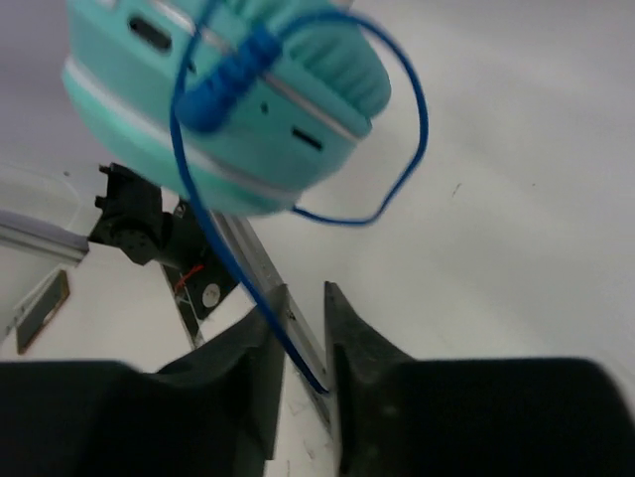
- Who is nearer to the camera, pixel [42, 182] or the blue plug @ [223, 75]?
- the blue plug @ [223, 75]
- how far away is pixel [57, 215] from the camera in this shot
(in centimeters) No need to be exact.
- 38 centimeters
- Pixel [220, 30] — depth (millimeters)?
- 77 millimeters
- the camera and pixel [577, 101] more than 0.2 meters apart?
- yes
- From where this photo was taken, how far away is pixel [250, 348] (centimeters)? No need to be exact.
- 9 centimeters
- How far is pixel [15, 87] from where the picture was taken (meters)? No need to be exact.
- 0.56 meters
